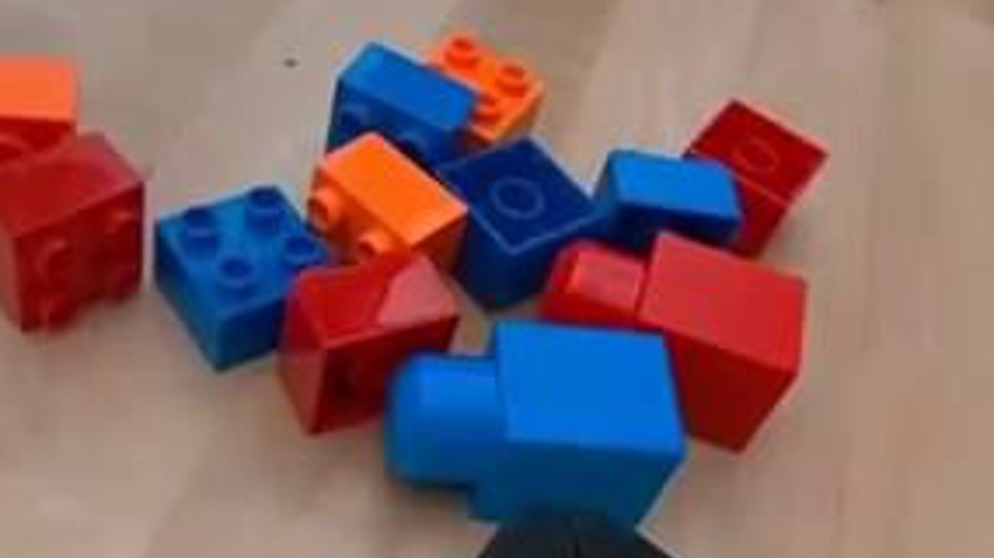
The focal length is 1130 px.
[request] If the robot finishes with the small blue cube at (235, 245) and moves on to the long red block at (699, 294), is its sideways motion in the image to the left or right?
[A] left
[B] right
[reply] B
[request] If the long red block at (699, 294) gets towed away from the middle of the image, which side goes first, right or left?
[A] left
[B] right
[reply] B
